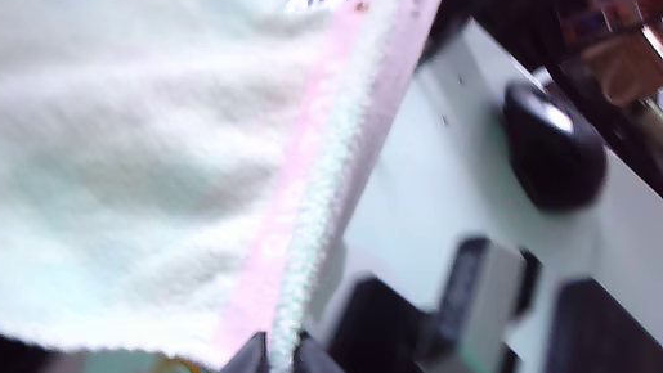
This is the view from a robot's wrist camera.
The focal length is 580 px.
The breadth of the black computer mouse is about 7.1 cm.
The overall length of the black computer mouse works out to 9.9 cm.
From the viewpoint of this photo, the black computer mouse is 47.0 cm away.
